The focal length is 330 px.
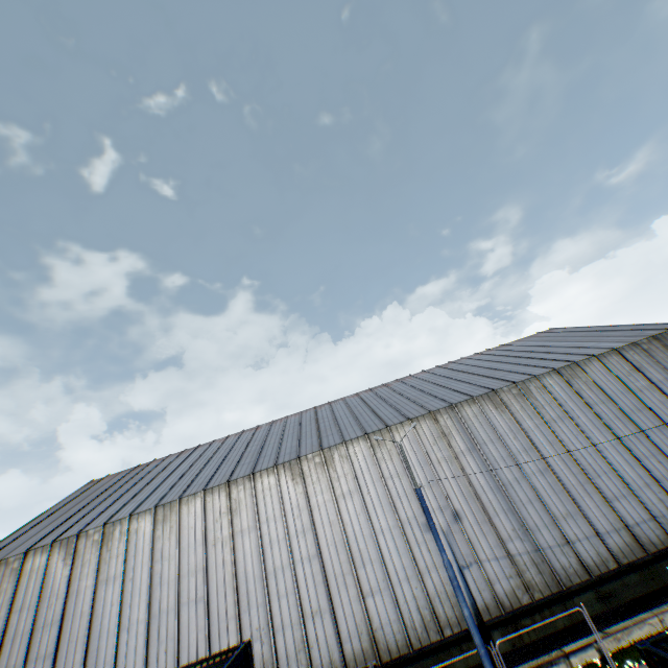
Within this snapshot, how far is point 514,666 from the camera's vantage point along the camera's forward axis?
13539 mm

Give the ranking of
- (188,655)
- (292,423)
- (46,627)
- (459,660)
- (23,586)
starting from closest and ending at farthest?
1. (459,660)
2. (188,655)
3. (46,627)
4. (23,586)
5. (292,423)

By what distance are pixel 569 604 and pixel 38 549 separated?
27.2m

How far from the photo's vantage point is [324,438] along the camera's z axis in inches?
874

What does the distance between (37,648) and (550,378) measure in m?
31.0

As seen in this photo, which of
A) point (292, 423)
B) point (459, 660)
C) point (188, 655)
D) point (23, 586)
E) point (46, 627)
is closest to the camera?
point (459, 660)

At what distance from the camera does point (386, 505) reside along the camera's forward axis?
1789 cm

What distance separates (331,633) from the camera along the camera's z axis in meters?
14.9

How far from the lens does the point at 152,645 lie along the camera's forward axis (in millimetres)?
15477

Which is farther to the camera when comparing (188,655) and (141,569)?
(141,569)

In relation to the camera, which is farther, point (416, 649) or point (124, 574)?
point (124, 574)

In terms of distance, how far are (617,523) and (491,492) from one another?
5636mm

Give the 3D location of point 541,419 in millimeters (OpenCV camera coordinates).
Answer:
(12251, 5030, 19750)

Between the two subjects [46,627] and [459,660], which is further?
[46,627]

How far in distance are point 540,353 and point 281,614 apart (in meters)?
24.8

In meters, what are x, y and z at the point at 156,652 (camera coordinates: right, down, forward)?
(-8.15, 14.60, 15.30)

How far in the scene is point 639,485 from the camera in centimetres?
1697

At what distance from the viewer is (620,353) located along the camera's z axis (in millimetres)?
21641

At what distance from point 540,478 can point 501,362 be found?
11.5 meters

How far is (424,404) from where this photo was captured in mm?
22844

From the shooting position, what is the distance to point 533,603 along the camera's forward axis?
47.6ft

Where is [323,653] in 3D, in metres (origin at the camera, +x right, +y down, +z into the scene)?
(-0.48, 13.93, 14.55)

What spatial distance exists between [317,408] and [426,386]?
1057 centimetres
